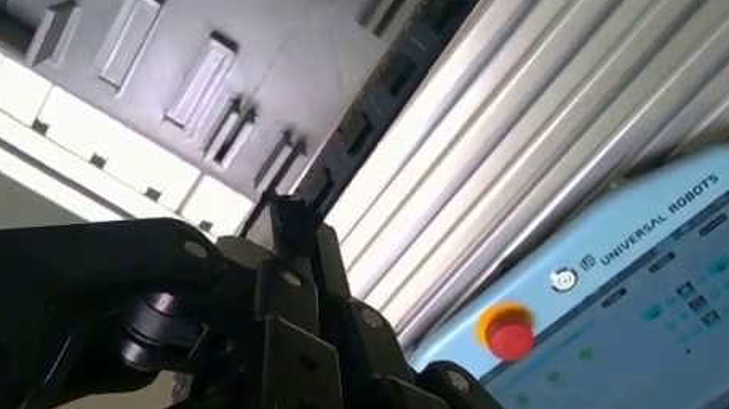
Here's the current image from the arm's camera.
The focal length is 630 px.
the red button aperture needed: 0.029 m
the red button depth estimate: 0.400 m
